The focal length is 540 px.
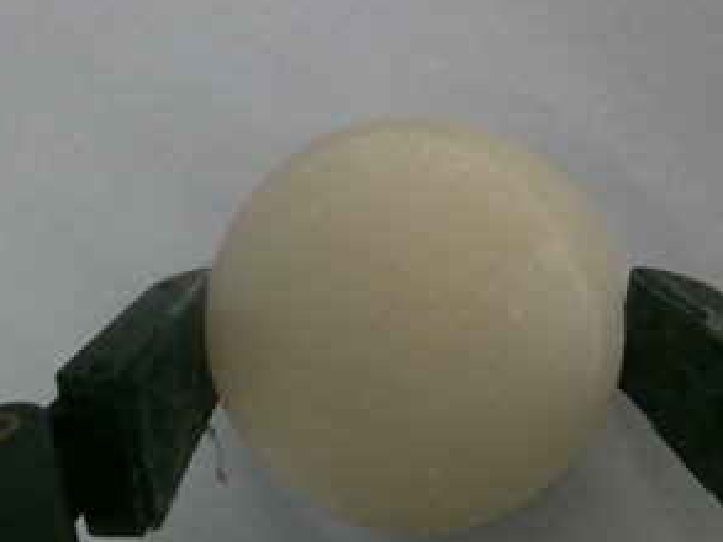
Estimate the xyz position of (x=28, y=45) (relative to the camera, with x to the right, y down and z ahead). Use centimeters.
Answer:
(-7.7, -5.2, 12.6)

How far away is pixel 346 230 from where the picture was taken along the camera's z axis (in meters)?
0.074

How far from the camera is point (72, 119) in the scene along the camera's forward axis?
0.405ft

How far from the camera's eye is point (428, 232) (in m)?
0.072

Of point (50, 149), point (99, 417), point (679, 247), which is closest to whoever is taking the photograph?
point (99, 417)

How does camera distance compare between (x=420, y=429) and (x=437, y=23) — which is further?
(x=437, y=23)

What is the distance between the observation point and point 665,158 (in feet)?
0.340

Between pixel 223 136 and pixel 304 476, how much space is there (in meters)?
0.074

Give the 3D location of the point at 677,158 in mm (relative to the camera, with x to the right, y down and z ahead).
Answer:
(62, -22, 103)

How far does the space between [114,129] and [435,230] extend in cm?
8.6

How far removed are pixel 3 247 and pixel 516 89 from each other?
0.120 m

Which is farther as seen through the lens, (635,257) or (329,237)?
(635,257)

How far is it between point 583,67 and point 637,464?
0.080 meters

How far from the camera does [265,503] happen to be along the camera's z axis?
114 millimetres

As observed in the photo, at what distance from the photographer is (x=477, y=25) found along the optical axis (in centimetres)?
11.0

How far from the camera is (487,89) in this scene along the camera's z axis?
0.359ft

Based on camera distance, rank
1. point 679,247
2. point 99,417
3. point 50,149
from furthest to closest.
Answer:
1. point 50,149
2. point 679,247
3. point 99,417

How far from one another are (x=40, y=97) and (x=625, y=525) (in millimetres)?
156

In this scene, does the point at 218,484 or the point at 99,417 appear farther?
the point at 218,484

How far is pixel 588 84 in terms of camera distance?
0.349 ft

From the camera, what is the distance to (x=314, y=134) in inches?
4.51

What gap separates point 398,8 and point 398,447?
0.089 metres

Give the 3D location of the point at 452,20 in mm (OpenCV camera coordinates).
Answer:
(19, -52, 111)
